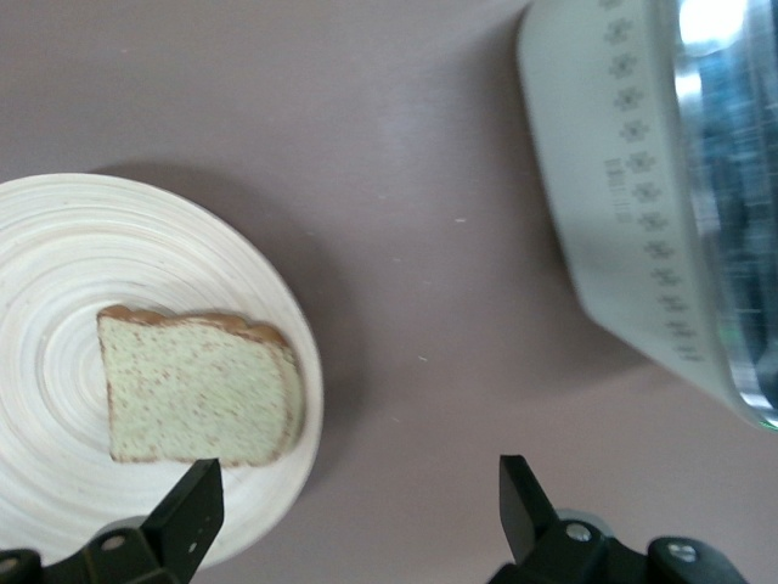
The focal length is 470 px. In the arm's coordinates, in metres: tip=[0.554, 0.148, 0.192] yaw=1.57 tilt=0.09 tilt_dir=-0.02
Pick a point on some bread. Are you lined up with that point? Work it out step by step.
Bread: at (207, 386)
Where the gripper would land: (375, 319)
Error right in the picture ≈ -0.121 m
Error up in the picture ≈ -0.040 m
Picture right, in the arm's axes = (cos(yaw), sin(yaw)) = (cos(1.57), sin(1.57)) = (0.001, 1.000)
Picture up, in the arm's axes = (-sin(yaw), cos(yaw)) = (-1.000, 0.001)
Move = error right × picture right + error up × picture up = -0.121 × (0.001, 1.000) + (-0.040) × (-1.000, 0.001) = (0.040, -0.121) m
Goal = tip + move = (0.554, 0.148) + (0.040, -0.121) = (0.594, 0.027) m
Length of the move = √(0.040² + (-0.121)²) = 0.127 m
Lined up (within 0.02 m)? 0.127 ≥ 0.02, so no
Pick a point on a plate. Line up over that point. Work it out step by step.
Plate: at (90, 242)
Where the gripper would land: (375, 319)
Error right in the picture ≈ -0.198 m
Error up in the picture ≈ 0.062 m
Picture right, in the arm's axes = (cos(yaw), sin(yaw)) = (cos(1.57), sin(1.57)) = (0.001, 1.000)
Picture up, in the arm's axes = (-sin(yaw), cos(yaw)) = (-1.000, 0.001)
Move = error right × picture right + error up × picture up = -0.198 × (0.001, 1.000) + 0.062 × (-1.000, 0.001) = (-0.062, -0.198) m
Goal = tip + move = (0.554, 0.148) + (-0.062, -0.198) = (0.492, -0.050) m
Length of the move = √((-0.062)² + (-0.198)²) = 0.207 m
Lined up already (within 0.02 m)? 0.207 ≥ 0.02, so no
